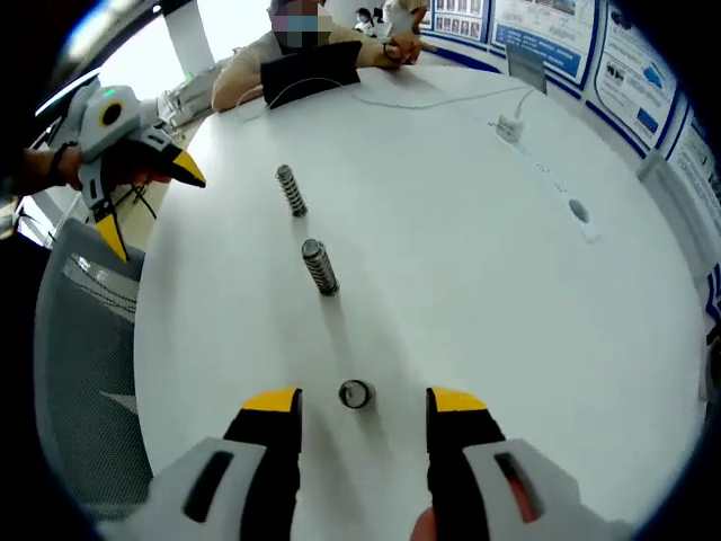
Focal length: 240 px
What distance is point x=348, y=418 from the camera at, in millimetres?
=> 142 millimetres.
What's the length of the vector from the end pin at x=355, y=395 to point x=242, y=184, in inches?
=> 11.3 inches.
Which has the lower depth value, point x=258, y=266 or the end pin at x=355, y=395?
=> The end pin at x=355, y=395.
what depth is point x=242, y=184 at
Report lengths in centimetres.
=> 26.3 centimetres.
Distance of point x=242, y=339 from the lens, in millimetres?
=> 172 millimetres.
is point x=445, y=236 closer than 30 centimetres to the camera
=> Yes.
